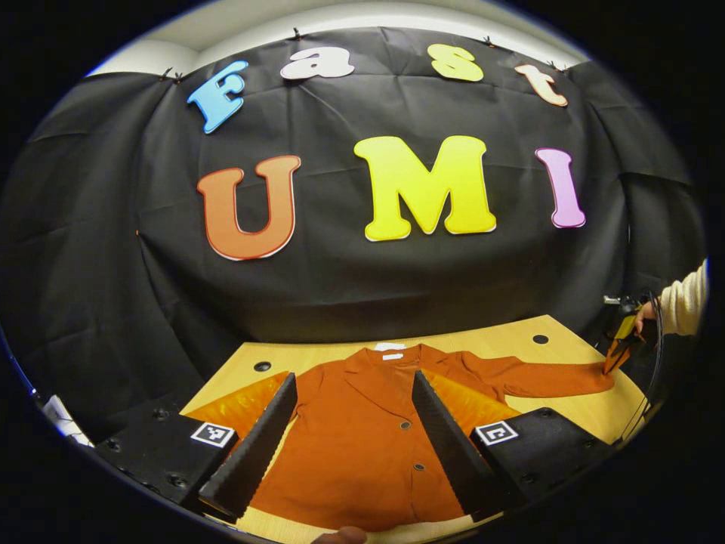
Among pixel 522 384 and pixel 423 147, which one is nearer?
pixel 522 384

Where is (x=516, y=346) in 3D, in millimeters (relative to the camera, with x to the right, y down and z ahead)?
(421, 227, 533)

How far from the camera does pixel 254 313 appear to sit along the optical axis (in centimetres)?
65.3

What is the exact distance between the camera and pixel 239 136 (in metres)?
0.519

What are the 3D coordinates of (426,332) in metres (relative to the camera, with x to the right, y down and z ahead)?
(0.191, 0.205, 0.682)

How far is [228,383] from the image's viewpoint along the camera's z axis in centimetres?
50.9

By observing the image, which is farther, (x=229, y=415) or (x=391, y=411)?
(x=391, y=411)

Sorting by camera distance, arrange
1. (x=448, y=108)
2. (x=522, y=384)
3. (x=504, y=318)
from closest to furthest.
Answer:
1. (x=522, y=384)
2. (x=448, y=108)
3. (x=504, y=318)

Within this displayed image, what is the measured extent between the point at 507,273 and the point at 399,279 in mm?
313

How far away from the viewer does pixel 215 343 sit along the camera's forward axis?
708 millimetres

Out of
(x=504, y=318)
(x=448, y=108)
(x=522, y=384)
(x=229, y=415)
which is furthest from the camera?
(x=504, y=318)

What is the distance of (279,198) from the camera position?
56.0 cm

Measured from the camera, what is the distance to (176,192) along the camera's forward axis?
52.8 centimetres

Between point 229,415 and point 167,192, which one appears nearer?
point 229,415

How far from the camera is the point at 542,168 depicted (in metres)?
0.494

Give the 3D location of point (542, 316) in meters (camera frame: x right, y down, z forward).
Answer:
(0.621, 0.167, 0.649)

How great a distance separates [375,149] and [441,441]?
2.033ft

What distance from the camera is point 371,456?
287mm

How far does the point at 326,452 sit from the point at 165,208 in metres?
0.817

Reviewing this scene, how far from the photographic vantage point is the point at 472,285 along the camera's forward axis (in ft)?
1.985

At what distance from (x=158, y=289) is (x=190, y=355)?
0.961 feet

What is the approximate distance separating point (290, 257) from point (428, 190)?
392 mm

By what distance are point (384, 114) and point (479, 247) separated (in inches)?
18.42
